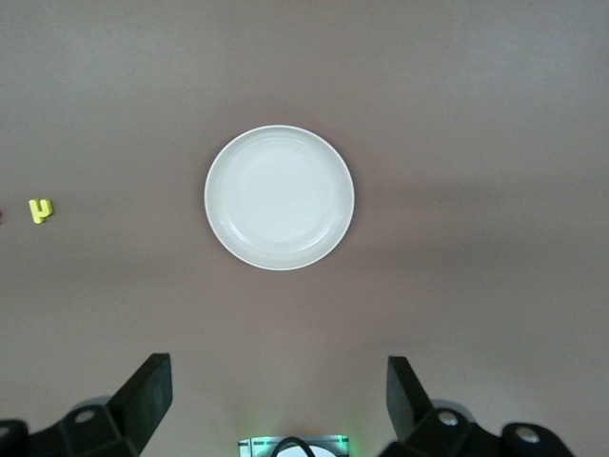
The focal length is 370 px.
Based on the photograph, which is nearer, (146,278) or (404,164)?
(404,164)

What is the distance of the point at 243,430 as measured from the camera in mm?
638

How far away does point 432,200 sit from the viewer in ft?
1.700

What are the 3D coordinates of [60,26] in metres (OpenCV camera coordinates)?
(-0.296, -0.245, 0.438)

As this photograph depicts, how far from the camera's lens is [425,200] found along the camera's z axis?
51.8 cm

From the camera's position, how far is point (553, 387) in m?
0.627

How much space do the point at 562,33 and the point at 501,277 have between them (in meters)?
0.335

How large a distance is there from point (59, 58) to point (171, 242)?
0.873 ft

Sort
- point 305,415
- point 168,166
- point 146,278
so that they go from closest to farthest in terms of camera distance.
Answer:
point 168,166, point 146,278, point 305,415

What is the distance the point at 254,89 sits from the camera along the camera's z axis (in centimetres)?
46.7

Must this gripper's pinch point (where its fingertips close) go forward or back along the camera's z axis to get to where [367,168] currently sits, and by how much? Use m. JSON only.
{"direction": "forward", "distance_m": 0.338}

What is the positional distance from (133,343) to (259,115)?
0.403 meters

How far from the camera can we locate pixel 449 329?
58.5 cm

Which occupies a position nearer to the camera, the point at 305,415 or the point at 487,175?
the point at 487,175

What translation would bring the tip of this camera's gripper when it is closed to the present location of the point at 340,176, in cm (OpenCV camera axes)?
(5.5, -13.0, 32.5)

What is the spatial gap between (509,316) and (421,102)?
36.4 centimetres

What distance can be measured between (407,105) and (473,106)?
87 mm

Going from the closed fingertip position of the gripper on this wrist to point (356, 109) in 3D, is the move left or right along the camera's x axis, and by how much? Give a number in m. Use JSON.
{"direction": "right", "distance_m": 0.075}

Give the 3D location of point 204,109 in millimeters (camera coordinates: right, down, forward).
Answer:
(-132, -155, 473)

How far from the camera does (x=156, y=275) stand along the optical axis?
0.543 m

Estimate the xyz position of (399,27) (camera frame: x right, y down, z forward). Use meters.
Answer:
(0.113, -0.249, 0.449)

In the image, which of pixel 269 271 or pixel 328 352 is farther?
pixel 328 352

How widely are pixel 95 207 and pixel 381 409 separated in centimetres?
55.7

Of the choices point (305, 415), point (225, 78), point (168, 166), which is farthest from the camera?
point (305, 415)

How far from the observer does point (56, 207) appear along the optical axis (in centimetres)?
50.7

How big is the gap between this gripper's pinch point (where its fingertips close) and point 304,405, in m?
0.519

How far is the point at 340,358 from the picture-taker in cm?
59.7
